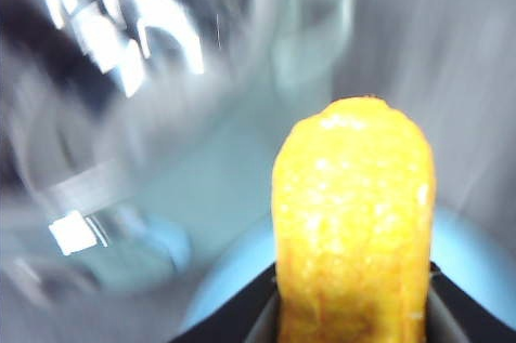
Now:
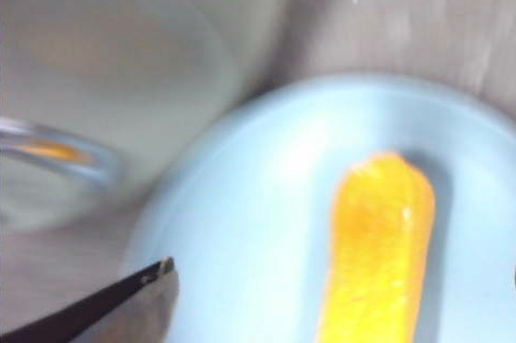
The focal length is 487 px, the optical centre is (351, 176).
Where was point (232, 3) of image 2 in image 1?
hidden
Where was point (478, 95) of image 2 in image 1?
[460, 216]
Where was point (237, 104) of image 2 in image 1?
hidden
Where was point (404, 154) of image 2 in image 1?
hidden
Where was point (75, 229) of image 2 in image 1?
[140, 293]
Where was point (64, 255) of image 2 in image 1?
[129, 314]
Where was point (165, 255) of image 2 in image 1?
hidden
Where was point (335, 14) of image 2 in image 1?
hidden
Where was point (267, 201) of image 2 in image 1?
hidden
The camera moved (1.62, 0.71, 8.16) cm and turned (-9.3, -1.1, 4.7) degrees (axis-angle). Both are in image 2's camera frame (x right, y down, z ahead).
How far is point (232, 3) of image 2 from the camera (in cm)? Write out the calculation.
Same point in image 1: hidden, so can't triangulate
Depth ≈ 19.1 cm
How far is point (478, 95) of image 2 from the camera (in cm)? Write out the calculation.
Same point in image 1: (460, 216)
Lens distortion: small
Without the rotation = (460, 216) rotated by (9.3, 1.1, -4.7) degrees = (470, 127)
Shift in y = 127 - 95 = 32 px
Pixels from centre = 127 - 176 = -49 px
Depth = (focal length × move down - pixels from centre × move ahead) / shift = (487 × 0.71 - (-49) × 8.16) / 32 = (345.77 - (-399.84)) / 32 = 745.61 / 32 = 23.3 cm
